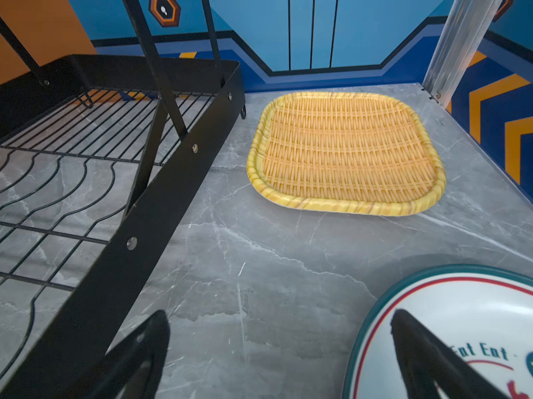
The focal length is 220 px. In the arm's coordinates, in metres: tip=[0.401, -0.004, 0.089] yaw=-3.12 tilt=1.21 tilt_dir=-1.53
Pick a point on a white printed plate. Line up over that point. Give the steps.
White printed plate: pixel (526, 333)
Where the gripper would land: (287, 358)
Error right in the image: about 0.159 m
Error up in the image: about 0.012 m
Image right, in the arm's axes = (cos(yaw), sin(yaw)) = (cos(-3.12), sin(-3.12)) = (-1.000, -0.022)
Image up, in the arm's axes = (-sin(yaw), cos(yaw)) = (0.022, -1.000)
Move = error right * image right + error up * image up = 0.159 * (-1.000, -0.022) + 0.012 * (0.022, -1.000) = (-0.159, -0.015) m
New position = tip + move = (0.401, -0.004) + (-0.159, -0.015) = (0.242, -0.019) m
Length of the move = sqrt((-0.159)^2 + (-0.015)^2) = 0.160 m
Lined up before the move (within 0.02 m)? 0.160 >= 0.02, so no
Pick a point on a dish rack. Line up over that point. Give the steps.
Dish rack: pixel (122, 118)
Where the gripper would land: (287, 358)
Error right in the image: about -0.250 m
Error up in the image: about 0.285 m
Image right, in the arm's axes = (cos(yaw), sin(yaw)) = (cos(-3.12), sin(-3.12)) = (-1.000, -0.022)
Image up, in the arm's axes = (-sin(yaw), cos(yaw)) = (0.022, -1.000)
Move = error right * image right + error up * image up = -0.250 * (-1.000, -0.022) + 0.285 * (0.022, -1.000) = (0.256, -0.279) m
New position = tip + move = (0.401, -0.004) + (0.256, -0.279) = (0.657, -0.283) m
Length of the move = sqrt(0.256^2 + (-0.279)^2) = 0.379 m
Lined up before the move (within 0.02 m)? 0.379 >= 0.02, so no
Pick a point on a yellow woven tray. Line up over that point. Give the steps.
Yellow woven tray: pixel (344, 153)
Where the gripper would land: (287, 358)
Error right in the image: about 0.072 m
Error up in the image: about 0.193 m
Image right, in the arm's axes = (cos(yaw), sin(yaw)) = (cos(-3.12), sin(-3.12)) = (-1.000, -0.022)
Image up, in the arm's axes = (-sin(yaw), cos(yaw)) = (0.022, -1.000)
Move = error right * image right + error up * image up = 0.072 * (-1.000, -0.022) + 0.193 * (0.022, -1.000) = (-0.068, -0.195) m
New position = tip + move = (0.401, -0.004) + (-0.068, -0.195) = (0.333, -0.199) m
Length of the move = sqrt((-0.068)^2 + (-0.195)^2) = 0.207 m
Lined up before the move (within 0.02 m)? 0.207 >= 0.02, so no
